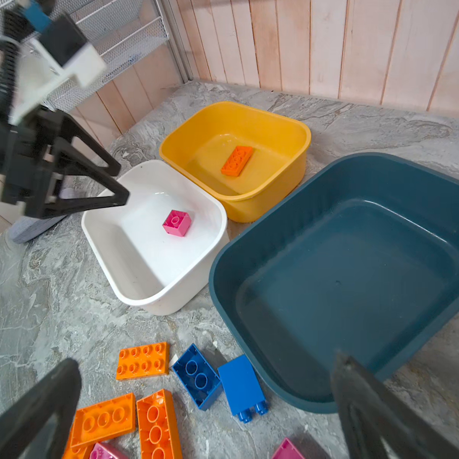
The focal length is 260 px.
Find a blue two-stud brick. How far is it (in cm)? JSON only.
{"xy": [196, 375], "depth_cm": 26.2}
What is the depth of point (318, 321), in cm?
26.4
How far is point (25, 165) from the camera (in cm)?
20.5
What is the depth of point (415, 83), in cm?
40.3
